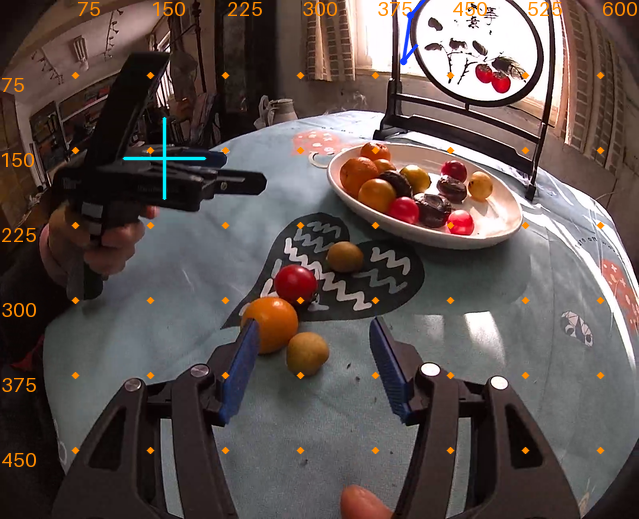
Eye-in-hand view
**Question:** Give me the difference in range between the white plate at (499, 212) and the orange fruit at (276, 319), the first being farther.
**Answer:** 10.5 centimeters

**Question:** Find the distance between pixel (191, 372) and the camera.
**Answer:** 7.2 centimeters

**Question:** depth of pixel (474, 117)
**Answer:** 35.7 centimeters

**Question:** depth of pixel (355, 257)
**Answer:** 19.8 centimeters

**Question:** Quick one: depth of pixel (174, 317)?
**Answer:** 17.6 centimeters

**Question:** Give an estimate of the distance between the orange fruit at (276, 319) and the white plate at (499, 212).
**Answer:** 30.0 centimeters

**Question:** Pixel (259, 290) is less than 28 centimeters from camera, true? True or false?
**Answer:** True

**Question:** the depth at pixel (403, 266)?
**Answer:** 20.4 centimeters

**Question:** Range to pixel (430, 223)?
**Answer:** 22.8 centimeters

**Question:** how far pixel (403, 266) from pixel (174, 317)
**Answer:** 20.0 centimeters

